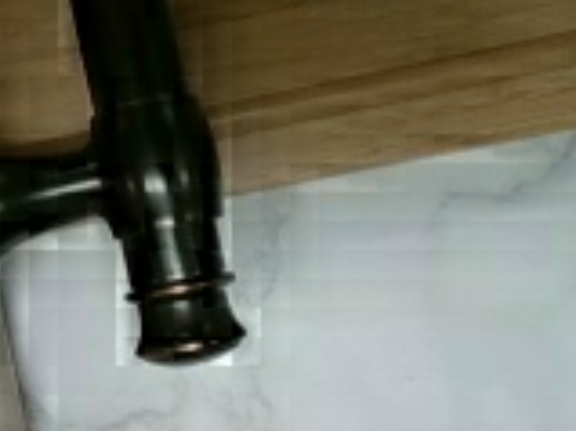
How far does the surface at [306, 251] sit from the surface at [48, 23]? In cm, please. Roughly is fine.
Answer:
About 10 centimetres.
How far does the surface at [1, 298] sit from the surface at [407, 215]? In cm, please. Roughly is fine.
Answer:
About 12 centimetres.
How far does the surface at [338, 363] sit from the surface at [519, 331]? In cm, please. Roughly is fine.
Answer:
About 5 centimetres.
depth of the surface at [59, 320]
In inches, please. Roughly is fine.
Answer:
About 12 inches.
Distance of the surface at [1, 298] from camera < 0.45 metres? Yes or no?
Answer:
Yes.
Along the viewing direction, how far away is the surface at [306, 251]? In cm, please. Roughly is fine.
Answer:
About 32 centimetres.
